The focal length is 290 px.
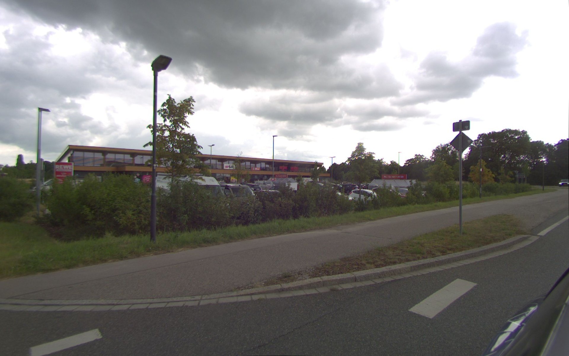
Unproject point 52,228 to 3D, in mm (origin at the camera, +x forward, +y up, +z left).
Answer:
(11987, -2120, 9285)

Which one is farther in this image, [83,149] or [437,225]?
[83,149]

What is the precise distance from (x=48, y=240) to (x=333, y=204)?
1175 cm

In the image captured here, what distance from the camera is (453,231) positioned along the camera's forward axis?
8.28 m

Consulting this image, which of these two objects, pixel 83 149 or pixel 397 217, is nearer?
pixel 397 217

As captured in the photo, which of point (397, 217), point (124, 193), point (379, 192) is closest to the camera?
point (124, 193)

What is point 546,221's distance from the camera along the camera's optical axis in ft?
31.6

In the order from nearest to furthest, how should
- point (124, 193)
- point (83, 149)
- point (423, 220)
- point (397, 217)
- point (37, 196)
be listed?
point (124, 193) < point (423, 220) < point (397, 217) < point (37, 196) < point (83, 149)

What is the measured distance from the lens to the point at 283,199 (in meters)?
14.4

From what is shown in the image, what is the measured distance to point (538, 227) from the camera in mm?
8414

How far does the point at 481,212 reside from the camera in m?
13.4

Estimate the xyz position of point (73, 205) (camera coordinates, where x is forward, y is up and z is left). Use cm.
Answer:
(1025, -102, 722)

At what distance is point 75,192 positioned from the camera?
10.6 metres

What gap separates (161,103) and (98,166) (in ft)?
197

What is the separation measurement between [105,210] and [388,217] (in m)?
10.5

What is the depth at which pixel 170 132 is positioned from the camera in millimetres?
11417

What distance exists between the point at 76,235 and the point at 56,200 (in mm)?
1607

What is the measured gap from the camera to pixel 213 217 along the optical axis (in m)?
10.3

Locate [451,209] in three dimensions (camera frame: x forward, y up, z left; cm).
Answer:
(1536, -172, -893)

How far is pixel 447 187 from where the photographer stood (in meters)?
24.8

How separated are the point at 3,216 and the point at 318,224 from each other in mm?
14114

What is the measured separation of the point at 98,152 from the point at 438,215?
68.1m

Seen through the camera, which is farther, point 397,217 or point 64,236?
point 397,217
